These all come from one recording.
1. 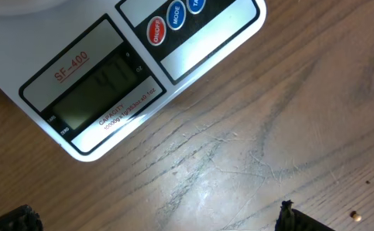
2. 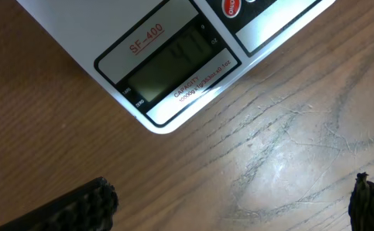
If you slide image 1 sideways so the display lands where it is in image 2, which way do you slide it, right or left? right
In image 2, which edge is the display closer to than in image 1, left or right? right
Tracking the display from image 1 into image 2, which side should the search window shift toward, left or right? right
